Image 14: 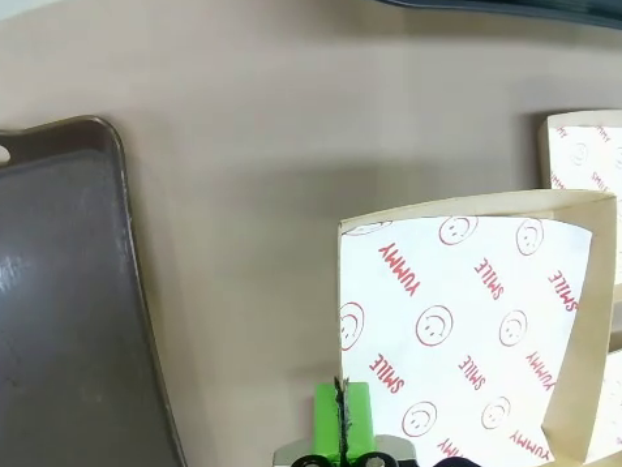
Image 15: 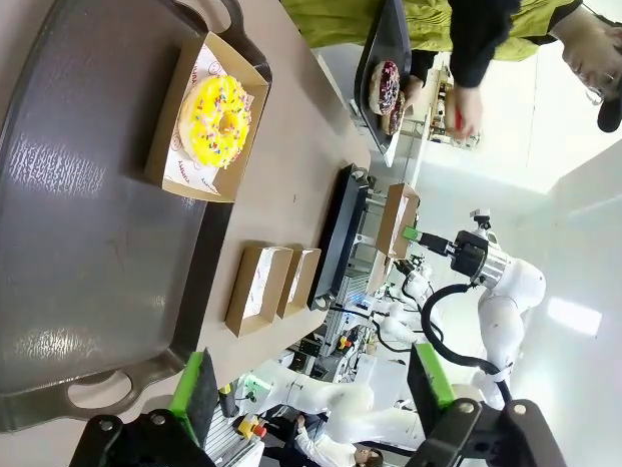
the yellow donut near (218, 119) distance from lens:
32.0cm
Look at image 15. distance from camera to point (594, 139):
325.5cm
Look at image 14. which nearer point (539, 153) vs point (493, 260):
point (493, 260)
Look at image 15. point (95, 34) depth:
20.6cm
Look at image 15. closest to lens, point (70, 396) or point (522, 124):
point (70, 396)
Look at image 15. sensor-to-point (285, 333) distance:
83.3cm
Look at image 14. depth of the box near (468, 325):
17.1cm
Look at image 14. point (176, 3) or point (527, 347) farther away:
point (176, 3)
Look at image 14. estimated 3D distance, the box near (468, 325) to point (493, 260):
2.7cm
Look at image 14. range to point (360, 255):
15.5cm
